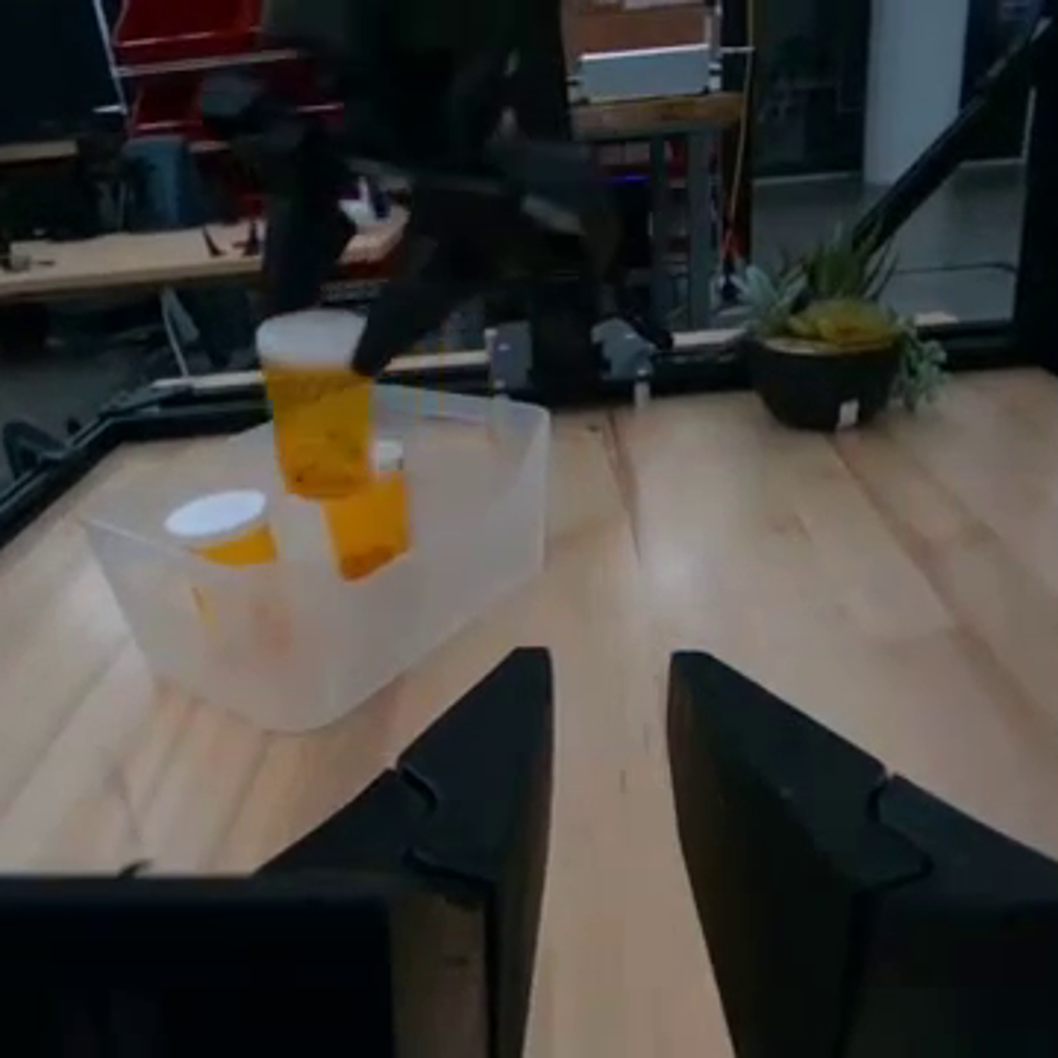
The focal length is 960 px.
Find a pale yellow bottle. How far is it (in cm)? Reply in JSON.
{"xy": [371, 533], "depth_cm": 41.6}
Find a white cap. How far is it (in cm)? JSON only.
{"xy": [221, 515], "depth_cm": 42.3}
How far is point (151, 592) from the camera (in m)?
0.405
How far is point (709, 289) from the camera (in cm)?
323.4
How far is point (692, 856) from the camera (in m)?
0.095
